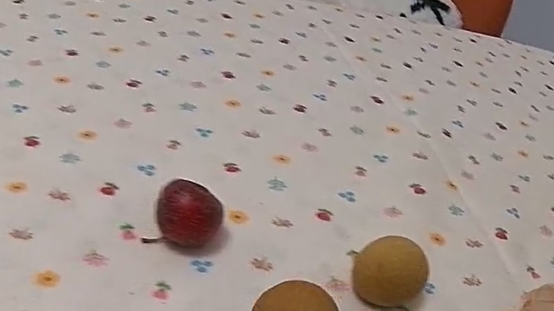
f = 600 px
Would you say the dark red fruit at (189, 213) is wider than 0.043 m? (Y/N) Answer: N.
How far is the dark red fruit at (189, 213) from where the picture was taken, in metres? Digits only. Answer: 0.205
